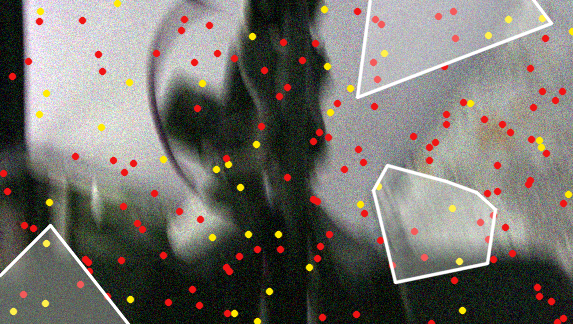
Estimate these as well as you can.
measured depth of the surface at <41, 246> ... 278.3 cm
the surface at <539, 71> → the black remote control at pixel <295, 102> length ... 44.3 cm
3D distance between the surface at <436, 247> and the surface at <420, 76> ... 37.1 cm
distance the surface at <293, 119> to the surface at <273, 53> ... 9.3 cm
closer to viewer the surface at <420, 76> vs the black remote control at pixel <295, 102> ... the black remote control at pixel <295, 102>
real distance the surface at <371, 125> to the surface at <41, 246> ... 343.5 cm
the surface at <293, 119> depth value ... 12.7 cm
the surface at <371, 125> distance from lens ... 69.6 cm
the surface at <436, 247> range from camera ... 47.3 cm
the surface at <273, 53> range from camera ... 20.0 cm
